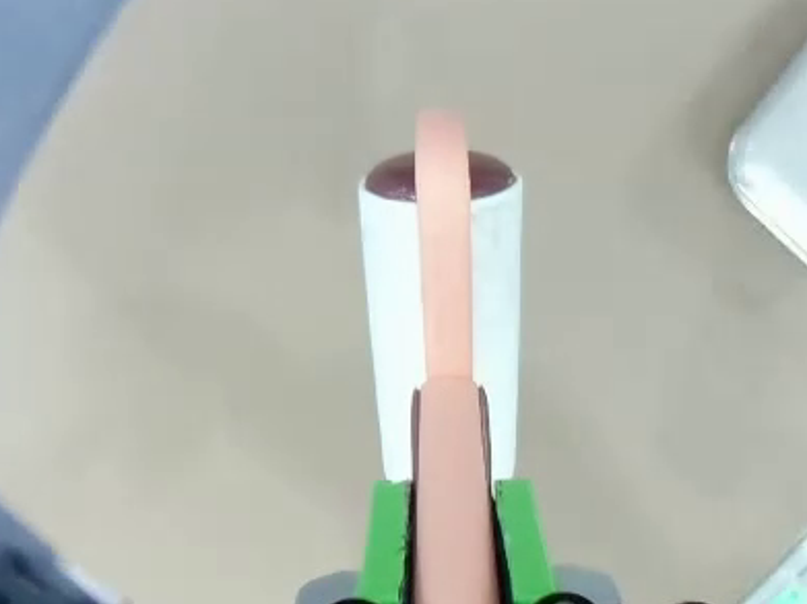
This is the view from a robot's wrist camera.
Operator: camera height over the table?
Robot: 45.2 centimeters.
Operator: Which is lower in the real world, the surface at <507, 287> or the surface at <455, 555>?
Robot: The surface at <507, 287>.
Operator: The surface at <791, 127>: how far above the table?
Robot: 0.0 centimeters.
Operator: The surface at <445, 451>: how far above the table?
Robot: 31.5 centimeters.
